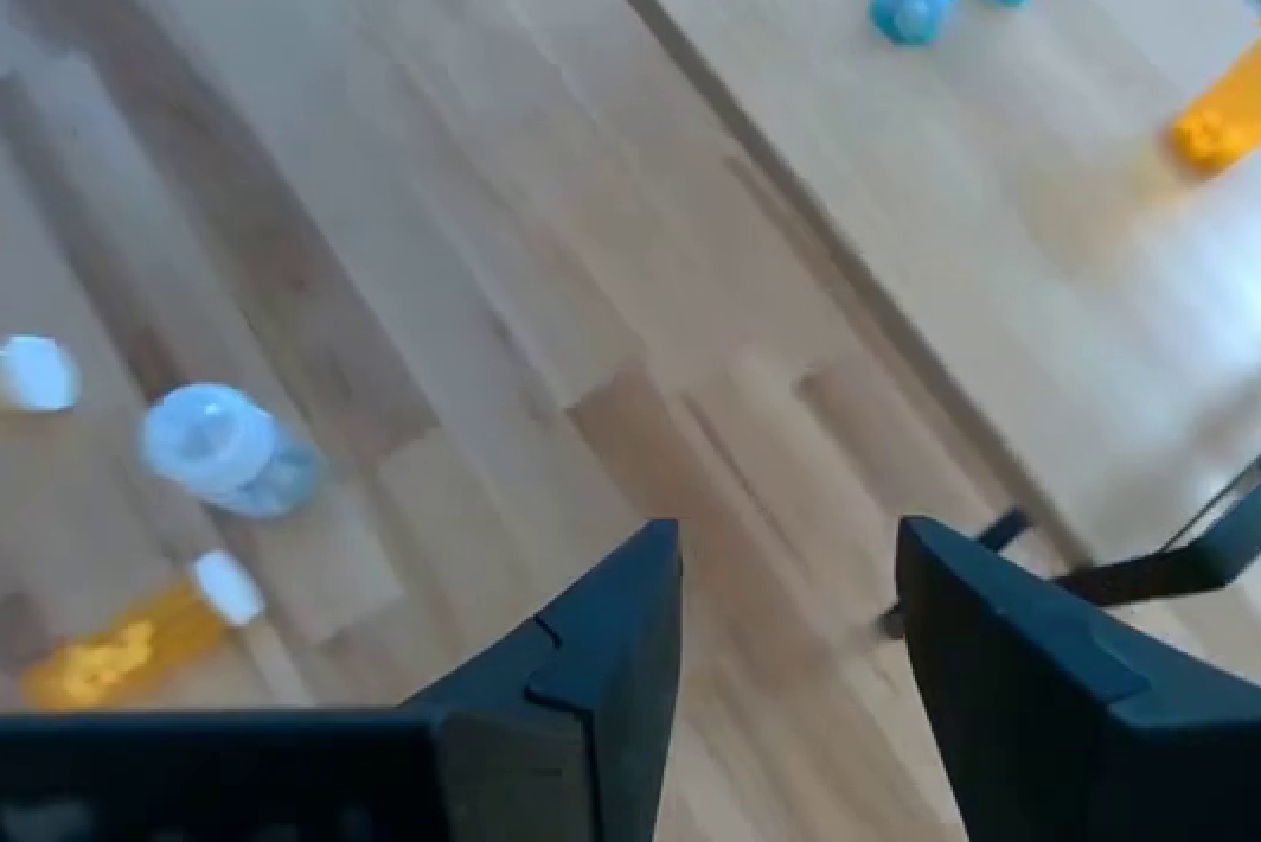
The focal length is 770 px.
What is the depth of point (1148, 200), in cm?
22.8
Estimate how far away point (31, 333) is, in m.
0.288
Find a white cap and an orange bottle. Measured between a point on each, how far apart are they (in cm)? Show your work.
White cap: pixel (36, 371), depth: about 27.1 cm
Orange bottle: pixel (110, 665), depth: about 25.6 cm
Gap across the image: about 10.7 cm
Depth gap = 27.1 - 25.6 = 1.5 cm
Total distance = sqrt(gap across the image^2 + depth gap^2) = sqrt(10.7^2 + 1.5^2) = 10.8 cm
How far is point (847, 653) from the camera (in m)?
0.314
